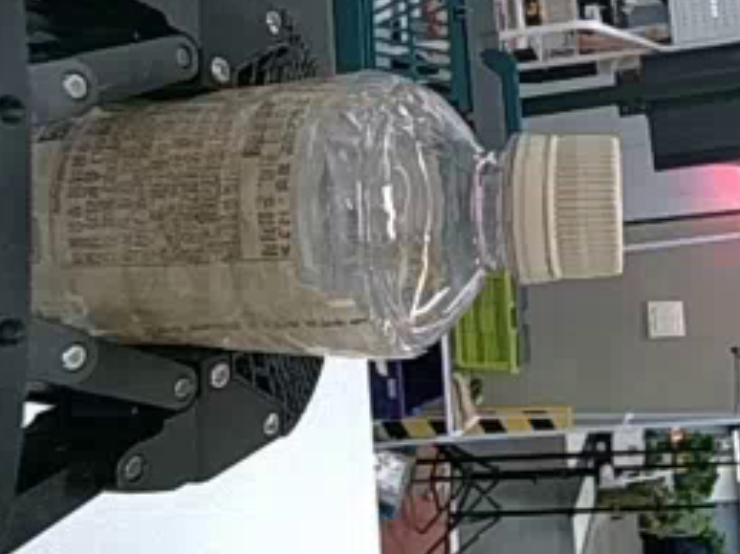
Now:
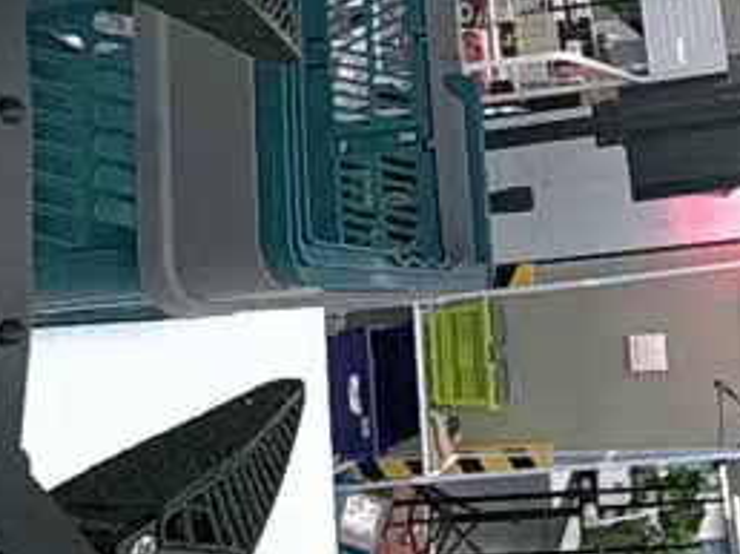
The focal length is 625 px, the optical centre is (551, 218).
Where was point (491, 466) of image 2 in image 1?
[512, 427]
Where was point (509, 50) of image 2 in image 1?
[533, 18]
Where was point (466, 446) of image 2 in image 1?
[487, 407]
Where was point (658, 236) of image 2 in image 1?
[680, 205]
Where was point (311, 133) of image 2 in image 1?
hidden
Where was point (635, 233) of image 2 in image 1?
[658, 202]
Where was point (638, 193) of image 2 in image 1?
[660, 162]
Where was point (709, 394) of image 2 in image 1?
[726, 361]
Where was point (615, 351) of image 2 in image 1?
[633, 317]
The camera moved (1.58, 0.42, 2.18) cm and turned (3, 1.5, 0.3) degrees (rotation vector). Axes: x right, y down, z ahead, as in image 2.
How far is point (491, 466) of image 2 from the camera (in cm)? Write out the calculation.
In image 1: (512, 427)
Lens distortion: small
Corrected for the turn = (512, 427) rotated by (-3, -1.5, -0.3) degrees = (496, 465)
Shift in x = 496 - 491 = 5 px, too small to triangulate
Depth by eye ≈ 211.5 cm
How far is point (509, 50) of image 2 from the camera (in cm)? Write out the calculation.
In image 1: (533, 18)
Lens distortion: small
Corrected for the turn = (533, 18) rotated by (-3, -1.5, -0.3) degrees = (516, 53)
Shift in x = 516 - 509 = 7 px, too small to triangulate
Depth by eye ≈ 144.3 cm
